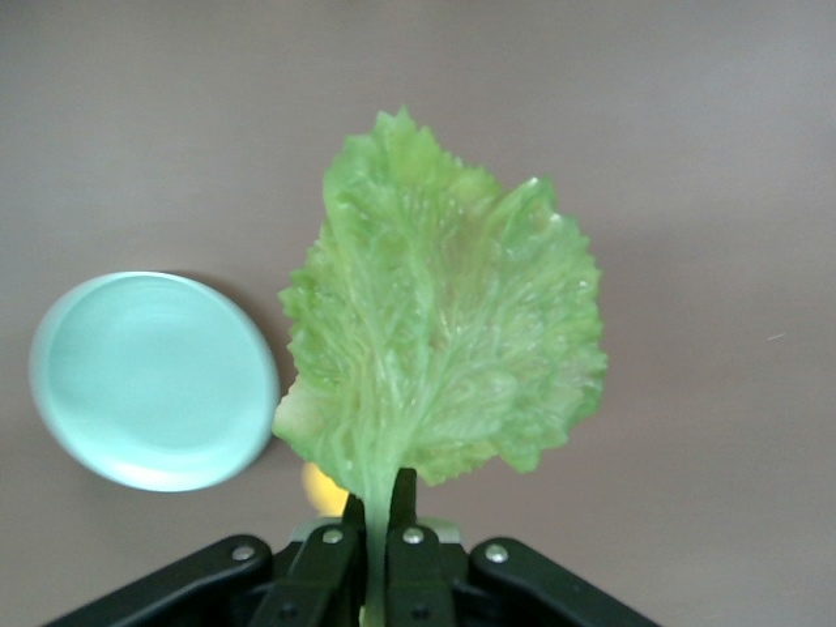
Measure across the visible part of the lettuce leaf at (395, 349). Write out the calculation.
Actual size: about 10.1 cm
Opposite edges: (294, 449), (554, 193)
Size in pixels = sqrt((554 - 294)^2 + (449 - 193)^2) = 365 px
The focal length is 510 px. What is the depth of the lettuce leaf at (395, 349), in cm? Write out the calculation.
Distance = focal length * actual size / size in pixels = 510 * 10.1 / 365 = 14.1 cm
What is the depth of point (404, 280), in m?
0.13
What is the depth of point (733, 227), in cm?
43.0
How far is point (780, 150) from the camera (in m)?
0.42
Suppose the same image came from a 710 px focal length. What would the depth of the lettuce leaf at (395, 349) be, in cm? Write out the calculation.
Distance = focal length * actual size / size in pixels = 710 * 10.1 / 365 = 19.6 cm
